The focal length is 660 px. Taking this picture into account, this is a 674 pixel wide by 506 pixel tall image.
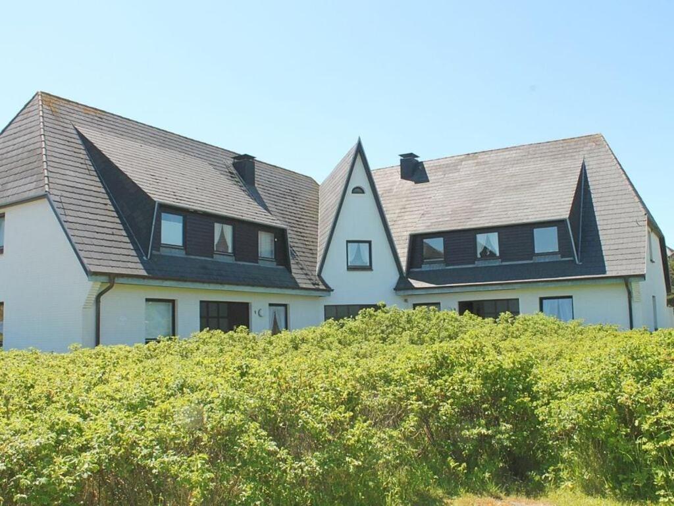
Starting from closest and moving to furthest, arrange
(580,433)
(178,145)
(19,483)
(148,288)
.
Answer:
1. (19,483)
2. (580,433)
3. (148,288)
4. (178,145)

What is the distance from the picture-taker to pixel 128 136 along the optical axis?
23188 mm

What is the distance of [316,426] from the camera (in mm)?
6426

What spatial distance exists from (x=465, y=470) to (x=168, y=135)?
67.7 feet

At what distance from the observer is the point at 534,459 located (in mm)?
7934

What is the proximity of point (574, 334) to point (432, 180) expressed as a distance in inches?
701

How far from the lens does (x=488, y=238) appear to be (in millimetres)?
25641

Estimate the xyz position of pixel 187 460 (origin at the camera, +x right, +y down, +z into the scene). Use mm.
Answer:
(-1209, 1679, 5367)

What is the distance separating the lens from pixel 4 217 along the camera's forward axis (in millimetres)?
19062

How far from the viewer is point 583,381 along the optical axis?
294 inches

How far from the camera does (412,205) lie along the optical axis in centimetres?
2867

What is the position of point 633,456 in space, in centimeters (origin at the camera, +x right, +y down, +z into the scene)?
(314, 215, 700)

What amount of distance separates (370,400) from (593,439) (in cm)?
249

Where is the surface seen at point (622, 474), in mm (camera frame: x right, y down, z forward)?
(3060, 2375, 7098)

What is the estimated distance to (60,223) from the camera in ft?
56.0

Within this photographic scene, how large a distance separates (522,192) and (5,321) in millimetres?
18874

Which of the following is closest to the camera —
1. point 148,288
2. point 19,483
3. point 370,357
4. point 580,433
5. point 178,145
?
point 19,483

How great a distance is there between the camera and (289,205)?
27438 mm

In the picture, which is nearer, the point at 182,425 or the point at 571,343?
the point at 182,425

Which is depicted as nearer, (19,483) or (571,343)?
(19,483)

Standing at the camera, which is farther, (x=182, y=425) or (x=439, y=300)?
(x=439, y=300)

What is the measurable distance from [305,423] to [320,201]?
23.8m

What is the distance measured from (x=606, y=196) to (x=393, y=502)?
21.5 meters
